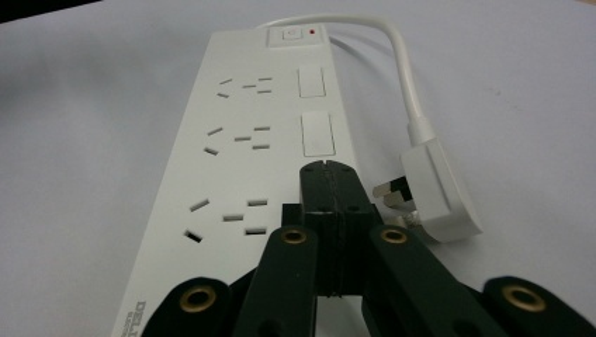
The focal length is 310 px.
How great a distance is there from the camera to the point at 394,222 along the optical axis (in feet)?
0.437

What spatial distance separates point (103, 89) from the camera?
22.8 cm

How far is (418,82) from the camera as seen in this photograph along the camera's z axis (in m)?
0.206

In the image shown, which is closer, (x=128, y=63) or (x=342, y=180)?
(x=342, y=180)

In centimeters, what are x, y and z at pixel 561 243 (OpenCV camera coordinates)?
(10.8, 3.1, 12.4)

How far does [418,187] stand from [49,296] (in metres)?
0.153

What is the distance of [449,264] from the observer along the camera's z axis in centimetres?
12.2

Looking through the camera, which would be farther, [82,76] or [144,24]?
[144,24]

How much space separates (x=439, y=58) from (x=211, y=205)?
19.9 centimetres

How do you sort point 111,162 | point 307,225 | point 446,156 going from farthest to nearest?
point 111,162, point 446,156, point 307,225

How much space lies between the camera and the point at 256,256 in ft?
0.341

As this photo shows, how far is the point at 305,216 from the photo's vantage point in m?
0.077

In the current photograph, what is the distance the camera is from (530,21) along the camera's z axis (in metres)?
0.254

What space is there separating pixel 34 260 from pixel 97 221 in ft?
0.093

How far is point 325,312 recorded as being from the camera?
3.33 inches

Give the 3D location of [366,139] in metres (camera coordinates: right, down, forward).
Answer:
(0.039, -0.016, 0.173)

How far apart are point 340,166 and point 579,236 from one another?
0.356ft

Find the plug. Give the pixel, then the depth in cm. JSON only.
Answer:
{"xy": [429, 193], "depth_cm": 10.9}
